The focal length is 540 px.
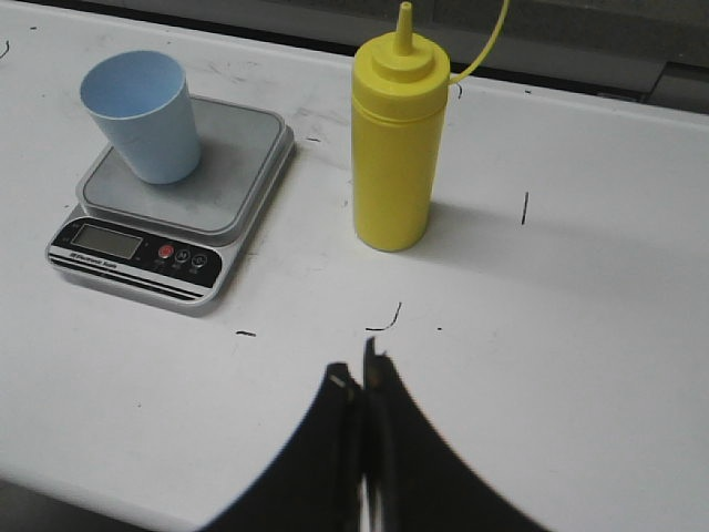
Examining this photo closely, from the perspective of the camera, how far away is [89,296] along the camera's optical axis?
17.18 inches

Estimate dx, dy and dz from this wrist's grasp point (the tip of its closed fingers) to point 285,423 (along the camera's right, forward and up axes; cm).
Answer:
(-4.9, 26.2, -8.6)

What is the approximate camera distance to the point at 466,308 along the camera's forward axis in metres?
0.428

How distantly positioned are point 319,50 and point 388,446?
1.961ft

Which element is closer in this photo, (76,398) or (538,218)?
(76,398)

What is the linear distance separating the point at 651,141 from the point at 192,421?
1.572ft

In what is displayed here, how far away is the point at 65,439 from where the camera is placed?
0.373 metres

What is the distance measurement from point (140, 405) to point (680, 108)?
0.571 m

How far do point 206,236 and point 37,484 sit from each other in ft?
0.654

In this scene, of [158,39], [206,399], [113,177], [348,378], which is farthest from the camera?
[158,39]

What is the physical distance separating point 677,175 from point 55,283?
547 millimetres

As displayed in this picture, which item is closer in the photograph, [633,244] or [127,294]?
[127,294]

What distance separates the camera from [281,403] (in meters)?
0.386

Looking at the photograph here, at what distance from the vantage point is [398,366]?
15.80 inches

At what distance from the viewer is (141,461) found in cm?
36.4

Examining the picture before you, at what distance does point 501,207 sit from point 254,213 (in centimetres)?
21.6

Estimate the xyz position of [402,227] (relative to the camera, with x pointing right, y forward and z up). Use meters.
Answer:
(0.041, 0.431, 0.020)

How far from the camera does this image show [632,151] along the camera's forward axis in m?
0.519

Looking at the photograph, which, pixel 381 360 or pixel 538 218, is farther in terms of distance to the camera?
pixel 538 218

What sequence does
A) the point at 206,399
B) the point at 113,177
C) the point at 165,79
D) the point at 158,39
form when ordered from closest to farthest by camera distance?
the point at 206,399 < the point at 165,79 < the point at 113,177 < the point at 158,39

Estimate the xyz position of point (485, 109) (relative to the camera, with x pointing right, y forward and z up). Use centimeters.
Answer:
(13.6, 55.5, 14.6)

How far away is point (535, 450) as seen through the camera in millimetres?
366

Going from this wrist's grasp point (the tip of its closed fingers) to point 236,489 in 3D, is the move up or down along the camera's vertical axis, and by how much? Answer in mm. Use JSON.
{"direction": "down", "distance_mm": 120}

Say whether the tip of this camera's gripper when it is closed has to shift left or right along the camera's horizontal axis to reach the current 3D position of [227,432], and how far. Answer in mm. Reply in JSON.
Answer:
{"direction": "left", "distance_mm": 87}

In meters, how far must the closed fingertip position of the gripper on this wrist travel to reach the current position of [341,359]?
0.292

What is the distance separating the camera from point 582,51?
53.9 centimetres

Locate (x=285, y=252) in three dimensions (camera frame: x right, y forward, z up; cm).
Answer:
(-5.5, 45.7, 0.1)
